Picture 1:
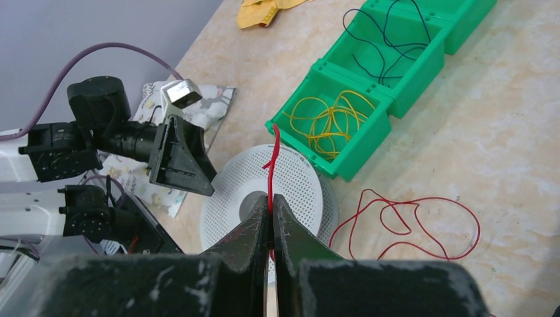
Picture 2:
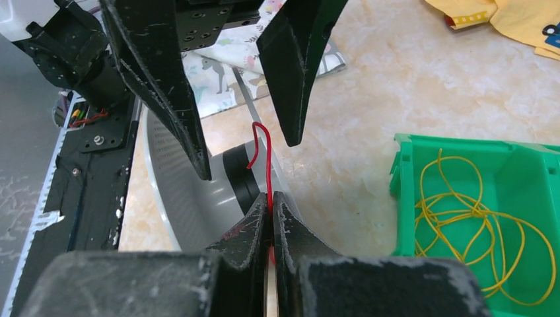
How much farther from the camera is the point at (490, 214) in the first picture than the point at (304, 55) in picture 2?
168 millimetres
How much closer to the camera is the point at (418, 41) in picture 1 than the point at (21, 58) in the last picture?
141 millimetres
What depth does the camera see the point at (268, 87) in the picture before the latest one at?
574 millimetres
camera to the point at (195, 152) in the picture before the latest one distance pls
472 millimetres
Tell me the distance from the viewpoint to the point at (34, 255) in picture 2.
353 millimetres
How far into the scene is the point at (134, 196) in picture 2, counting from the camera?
377 millimetres
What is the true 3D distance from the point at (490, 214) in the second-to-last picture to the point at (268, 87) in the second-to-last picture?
420 millimetres
